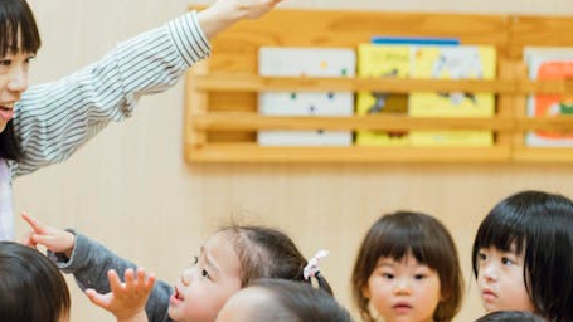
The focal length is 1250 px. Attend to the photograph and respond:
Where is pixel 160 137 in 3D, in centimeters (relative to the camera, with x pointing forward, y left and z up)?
(398, 40, 7)

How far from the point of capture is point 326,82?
4.03 m

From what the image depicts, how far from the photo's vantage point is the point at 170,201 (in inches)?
158

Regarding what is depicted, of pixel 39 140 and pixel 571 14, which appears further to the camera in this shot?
pixel 571 14

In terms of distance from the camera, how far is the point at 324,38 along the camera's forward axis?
4.06 meters

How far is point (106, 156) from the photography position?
3.93m

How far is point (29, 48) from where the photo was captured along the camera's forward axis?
2156 mm

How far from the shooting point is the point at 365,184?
13.7ft

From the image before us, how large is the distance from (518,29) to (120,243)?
4.98 feet

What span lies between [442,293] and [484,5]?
1.73m

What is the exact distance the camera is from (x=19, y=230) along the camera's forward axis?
3.84m

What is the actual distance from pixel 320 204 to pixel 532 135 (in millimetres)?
773

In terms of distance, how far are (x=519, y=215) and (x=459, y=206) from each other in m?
1.81

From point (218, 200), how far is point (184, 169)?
15 centimetres

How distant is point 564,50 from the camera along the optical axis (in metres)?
4.30

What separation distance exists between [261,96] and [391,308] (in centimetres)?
148

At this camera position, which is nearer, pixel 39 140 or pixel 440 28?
pixel 39 140

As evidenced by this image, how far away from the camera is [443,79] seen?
415 centimetres

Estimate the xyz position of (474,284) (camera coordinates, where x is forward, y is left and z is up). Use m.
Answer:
(4.40, -0.65, -0.43)

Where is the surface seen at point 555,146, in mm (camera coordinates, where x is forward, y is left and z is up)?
(4303, -918, 49)
